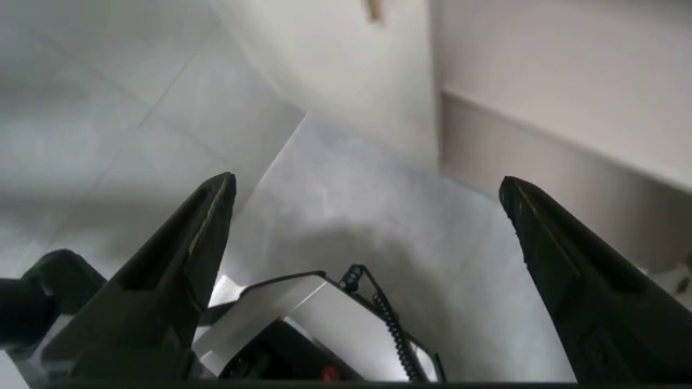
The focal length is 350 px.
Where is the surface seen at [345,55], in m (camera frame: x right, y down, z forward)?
(-0.002, -0.167, 0.422)

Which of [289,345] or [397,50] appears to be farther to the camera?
[289,345]

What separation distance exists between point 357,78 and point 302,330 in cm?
56.1

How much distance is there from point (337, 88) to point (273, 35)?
11.6cm

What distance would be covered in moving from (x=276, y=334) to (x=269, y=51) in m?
0.591

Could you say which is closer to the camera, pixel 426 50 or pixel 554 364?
pixel 426 50

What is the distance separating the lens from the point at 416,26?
11.80 inches

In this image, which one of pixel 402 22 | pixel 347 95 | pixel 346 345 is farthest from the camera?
pixel 346 345

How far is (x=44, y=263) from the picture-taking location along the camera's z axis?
624 mm

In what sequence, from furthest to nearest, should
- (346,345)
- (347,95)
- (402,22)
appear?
(346,345), (347,95), (402,22)

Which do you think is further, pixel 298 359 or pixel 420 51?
pixel 298 359

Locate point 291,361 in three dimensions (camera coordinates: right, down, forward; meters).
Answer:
(-0.123, 0.365, 0.774)

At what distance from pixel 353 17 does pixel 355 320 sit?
59.0 centimetres

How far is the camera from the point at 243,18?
504 millimetres

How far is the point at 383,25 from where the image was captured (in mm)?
328

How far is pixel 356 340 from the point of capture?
2.410 ft

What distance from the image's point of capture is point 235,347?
31.91 inches

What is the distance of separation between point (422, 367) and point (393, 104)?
517 mm

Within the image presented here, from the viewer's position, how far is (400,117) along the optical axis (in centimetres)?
48.3

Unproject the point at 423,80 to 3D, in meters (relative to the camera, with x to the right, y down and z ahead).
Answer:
(0.079, -0.119, 0.367)

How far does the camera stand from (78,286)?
23.88 inches

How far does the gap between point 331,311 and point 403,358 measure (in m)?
0.175

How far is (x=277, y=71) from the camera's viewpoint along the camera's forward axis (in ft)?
2.047
